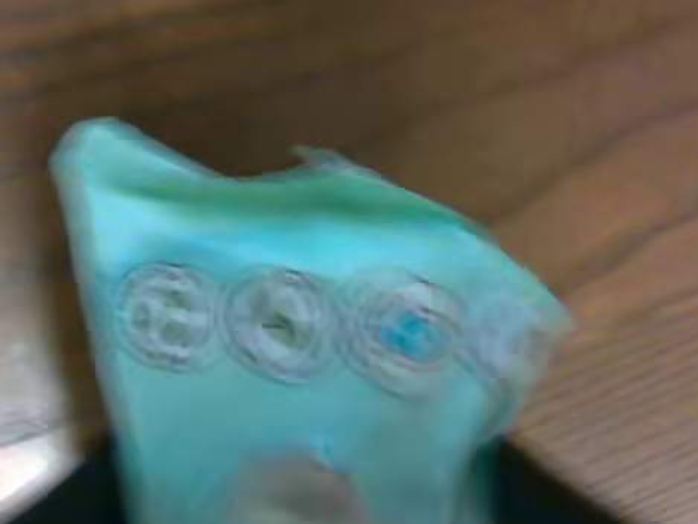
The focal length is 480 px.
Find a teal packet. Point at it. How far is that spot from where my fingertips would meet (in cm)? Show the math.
Where the fingertips would meet: at (280, 440), depth ≈ 9.5 cm
Teal packet: at (326, 331), depth ≈ 8.4 cm
Forward = object depth − fingertip depth = 8.4 − 9.5 = -1.1 cm
Right of the fingertips ≈ 0.8 cm
Down from the fingertips ≈ -2.3 cm
Distance = √(forward² + right² + down²) = √((-1.1)² + 0.8² + (-2.3)²) = 2.7 cm
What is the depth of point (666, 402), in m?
0.13
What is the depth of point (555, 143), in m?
0.10
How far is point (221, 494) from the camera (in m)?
0.08
